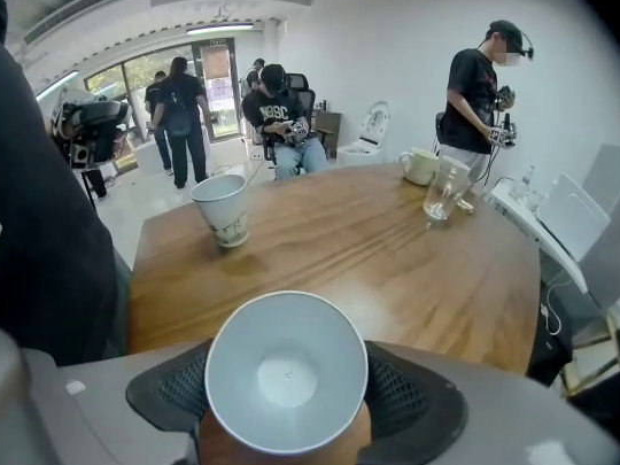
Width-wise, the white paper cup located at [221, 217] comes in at 0.06m.
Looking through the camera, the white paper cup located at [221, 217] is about 0.21m away.
